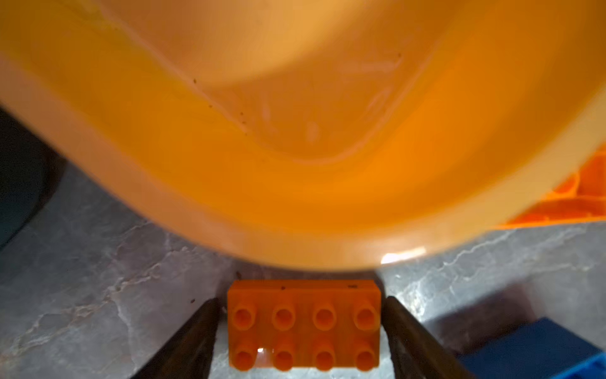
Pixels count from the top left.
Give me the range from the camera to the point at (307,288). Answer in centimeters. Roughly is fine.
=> around 9 centimeters
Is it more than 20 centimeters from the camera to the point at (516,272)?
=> no
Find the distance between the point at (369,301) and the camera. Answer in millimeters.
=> around 88 millimeters
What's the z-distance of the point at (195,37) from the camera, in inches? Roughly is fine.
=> around 3 inches
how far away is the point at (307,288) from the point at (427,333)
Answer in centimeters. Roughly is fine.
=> around 4 centimeters
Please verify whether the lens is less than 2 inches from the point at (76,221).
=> no
